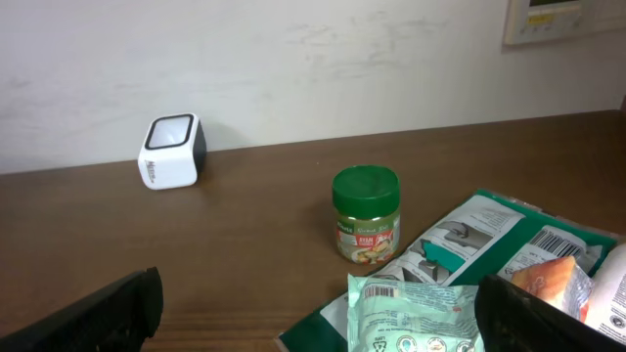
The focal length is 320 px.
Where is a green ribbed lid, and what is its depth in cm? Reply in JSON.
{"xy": [366, 185], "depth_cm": 30.0}
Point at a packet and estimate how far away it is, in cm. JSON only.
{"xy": [409, 317], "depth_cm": 22.3}
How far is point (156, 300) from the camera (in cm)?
9.8
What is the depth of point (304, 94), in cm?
58.3
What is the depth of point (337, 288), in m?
0.31
